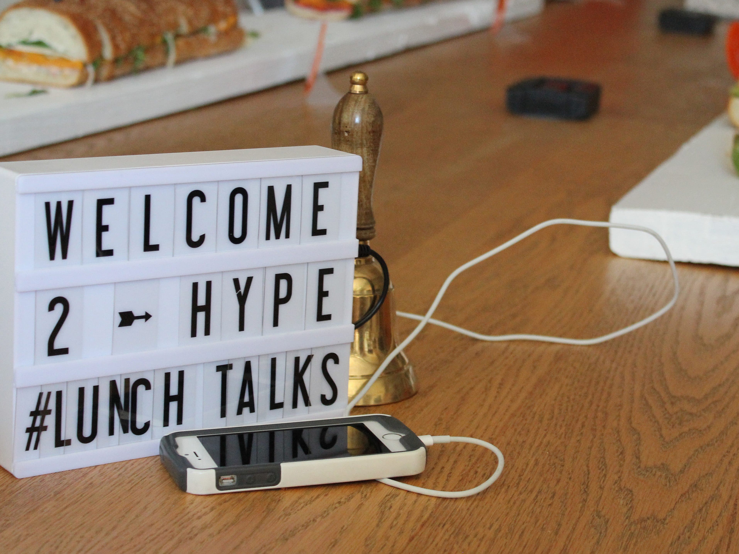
So how far away from us is the smartphone at (292,454) in this picture, in mm?
660 millimeters
Compute the depth of the black cord on bell at (385,284) in camera coordinates. In mm, please.
738 millimeters
Say which is more distant from the camera: the white charging cable at (507,337) or the spot at (493,222).
the spot at (493,222)
The spot at (486,345) and the spot at (606,247): which is further from the camera?
the spot at (606,247)
Work out how far the smartphone at (292,454) is from the spot at (493,222). In mm, please.
463 millimeters
